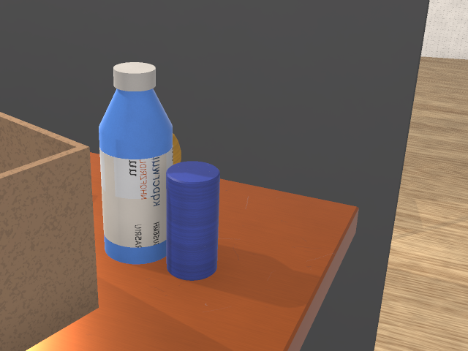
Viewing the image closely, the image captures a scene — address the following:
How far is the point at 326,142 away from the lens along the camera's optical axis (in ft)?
2.846

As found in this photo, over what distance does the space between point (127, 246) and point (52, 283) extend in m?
0.095

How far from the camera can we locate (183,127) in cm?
94.0

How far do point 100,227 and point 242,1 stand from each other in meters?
0.403

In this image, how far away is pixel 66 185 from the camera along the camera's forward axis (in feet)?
1.316

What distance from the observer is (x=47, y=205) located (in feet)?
1.290

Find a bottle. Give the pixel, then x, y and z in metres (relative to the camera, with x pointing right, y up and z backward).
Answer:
[134, 167], at (-0.071, 0.006, -0.474)

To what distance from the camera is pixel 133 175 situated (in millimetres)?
477

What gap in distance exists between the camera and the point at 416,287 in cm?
165.3

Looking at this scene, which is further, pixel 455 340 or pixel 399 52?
pixel 455 340

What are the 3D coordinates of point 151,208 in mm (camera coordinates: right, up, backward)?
(-62, -24, -492)

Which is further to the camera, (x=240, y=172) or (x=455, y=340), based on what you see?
(x=455, y=340)

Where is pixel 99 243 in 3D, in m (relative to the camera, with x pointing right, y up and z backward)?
(-0.109, -0.055, -0.534)

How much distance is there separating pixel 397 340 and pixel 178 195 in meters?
1.131

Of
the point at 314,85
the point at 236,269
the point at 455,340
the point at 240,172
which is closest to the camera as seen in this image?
the point at 236,269

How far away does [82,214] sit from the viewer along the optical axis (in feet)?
1.373

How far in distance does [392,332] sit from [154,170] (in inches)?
45.03

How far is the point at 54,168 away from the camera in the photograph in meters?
0.390
